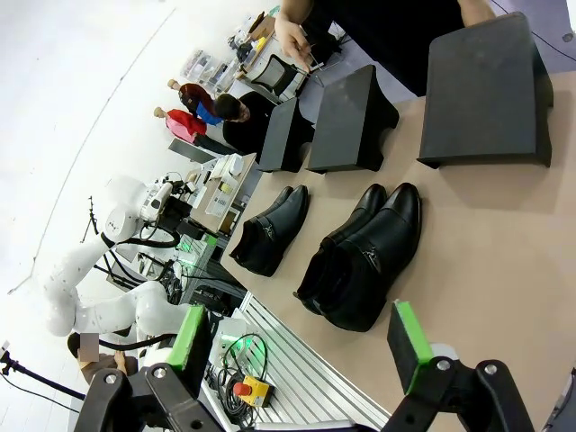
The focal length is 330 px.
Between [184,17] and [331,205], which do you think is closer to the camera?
[331,205]

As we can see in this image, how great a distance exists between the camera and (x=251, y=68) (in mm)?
4039

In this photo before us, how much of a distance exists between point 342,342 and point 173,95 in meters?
5.005

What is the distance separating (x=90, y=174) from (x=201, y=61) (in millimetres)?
2483

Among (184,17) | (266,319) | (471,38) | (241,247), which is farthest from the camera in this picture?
(184,17)

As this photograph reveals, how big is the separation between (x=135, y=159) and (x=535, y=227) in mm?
5088

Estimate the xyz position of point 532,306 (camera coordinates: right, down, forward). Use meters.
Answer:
(0.291, 0.100, 0.303)

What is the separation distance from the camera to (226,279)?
218.9cm

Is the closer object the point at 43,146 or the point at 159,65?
the point at 43,146

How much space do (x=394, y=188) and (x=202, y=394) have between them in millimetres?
971

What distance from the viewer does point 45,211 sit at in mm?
4010

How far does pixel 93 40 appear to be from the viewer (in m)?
3.799

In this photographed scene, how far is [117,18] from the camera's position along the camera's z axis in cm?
388.4

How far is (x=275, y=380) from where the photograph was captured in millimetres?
861

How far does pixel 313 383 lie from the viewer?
2.422ft

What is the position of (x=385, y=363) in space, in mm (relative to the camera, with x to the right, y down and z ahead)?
(147, 213, 448)

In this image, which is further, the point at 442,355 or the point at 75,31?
the point at 75,31

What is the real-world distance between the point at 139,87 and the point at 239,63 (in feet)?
5.260

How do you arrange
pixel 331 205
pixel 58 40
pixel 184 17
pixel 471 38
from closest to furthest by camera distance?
pixel 471 38 < pixel 331 205 < pixel 58 40 < pixel 184 17

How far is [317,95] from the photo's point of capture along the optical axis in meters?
3.663

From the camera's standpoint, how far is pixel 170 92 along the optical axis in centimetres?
459.1

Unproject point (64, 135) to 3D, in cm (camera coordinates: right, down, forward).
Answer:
(-335.5, -129.9, 394.7)

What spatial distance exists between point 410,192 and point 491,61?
10.27 inches
